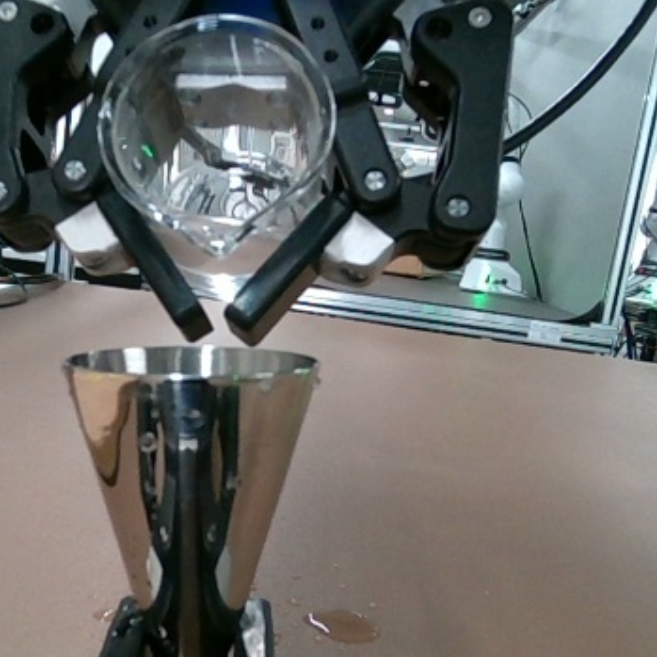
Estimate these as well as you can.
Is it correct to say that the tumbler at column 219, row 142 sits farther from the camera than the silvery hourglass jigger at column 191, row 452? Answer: Yes.
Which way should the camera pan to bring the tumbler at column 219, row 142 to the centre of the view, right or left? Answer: Left.
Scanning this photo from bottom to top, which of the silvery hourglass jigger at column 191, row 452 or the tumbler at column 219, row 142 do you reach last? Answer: The tumbler.
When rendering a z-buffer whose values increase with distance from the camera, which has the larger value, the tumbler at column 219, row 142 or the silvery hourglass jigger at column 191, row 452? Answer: The tumbler.
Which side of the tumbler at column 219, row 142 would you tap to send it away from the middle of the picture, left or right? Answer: Right.
